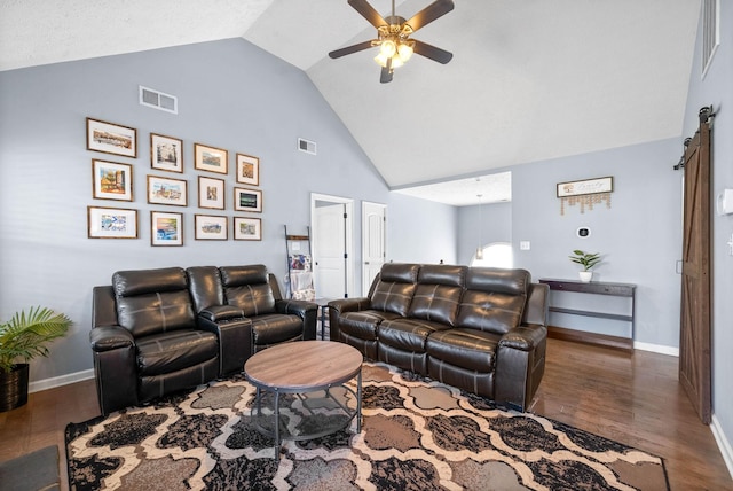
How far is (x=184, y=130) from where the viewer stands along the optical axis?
3.75 metres

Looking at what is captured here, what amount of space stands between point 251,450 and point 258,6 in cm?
403

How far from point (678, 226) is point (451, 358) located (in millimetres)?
3324

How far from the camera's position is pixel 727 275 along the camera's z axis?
1962 millimetres

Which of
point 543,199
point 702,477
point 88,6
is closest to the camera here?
point 702,477

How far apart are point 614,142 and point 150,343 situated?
5.51 m

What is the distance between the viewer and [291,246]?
4.83 m

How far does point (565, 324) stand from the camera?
14.9 feet

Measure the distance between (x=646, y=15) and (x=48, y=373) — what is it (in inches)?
245

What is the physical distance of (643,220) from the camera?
13.0 ft

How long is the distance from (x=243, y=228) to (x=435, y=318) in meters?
2.74

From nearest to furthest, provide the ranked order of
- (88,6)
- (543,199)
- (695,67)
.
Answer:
(88,6)
(695,67)
(543,199)

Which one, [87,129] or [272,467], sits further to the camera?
[87,129]

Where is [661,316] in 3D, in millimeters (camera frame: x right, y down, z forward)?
(3530, 843, 3852)

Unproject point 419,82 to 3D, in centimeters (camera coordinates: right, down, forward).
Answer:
(70, -216, 425)

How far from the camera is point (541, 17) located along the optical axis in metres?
3.14

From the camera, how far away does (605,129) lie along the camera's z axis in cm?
397

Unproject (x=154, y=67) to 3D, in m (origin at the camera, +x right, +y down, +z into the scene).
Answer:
(-2.31, -1.93, 3.49)

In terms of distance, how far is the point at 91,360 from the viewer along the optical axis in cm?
311

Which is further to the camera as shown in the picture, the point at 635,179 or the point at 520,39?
the point at 635,179

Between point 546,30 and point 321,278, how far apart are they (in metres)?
4.77

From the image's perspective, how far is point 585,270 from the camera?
14.1 ft

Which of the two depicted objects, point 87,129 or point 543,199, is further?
point 543,199
